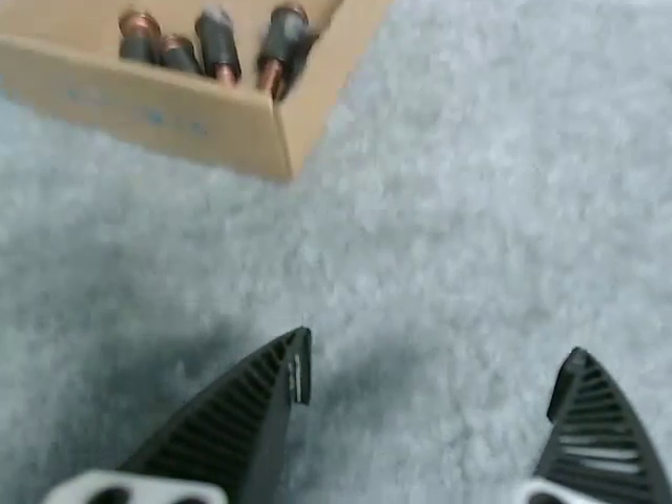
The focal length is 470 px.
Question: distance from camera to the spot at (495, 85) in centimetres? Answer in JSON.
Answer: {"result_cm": 22.7}

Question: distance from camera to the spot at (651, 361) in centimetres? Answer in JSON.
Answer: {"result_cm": 16.2}

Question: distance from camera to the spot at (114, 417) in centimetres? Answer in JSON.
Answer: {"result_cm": 16.0}

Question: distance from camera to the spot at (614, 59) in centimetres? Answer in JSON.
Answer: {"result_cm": 23.7}

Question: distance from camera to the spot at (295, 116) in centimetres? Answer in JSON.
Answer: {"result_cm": 19.2}

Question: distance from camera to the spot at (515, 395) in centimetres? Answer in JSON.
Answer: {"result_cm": 15.8}

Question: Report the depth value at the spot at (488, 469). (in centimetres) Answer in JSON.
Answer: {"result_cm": 14.8}

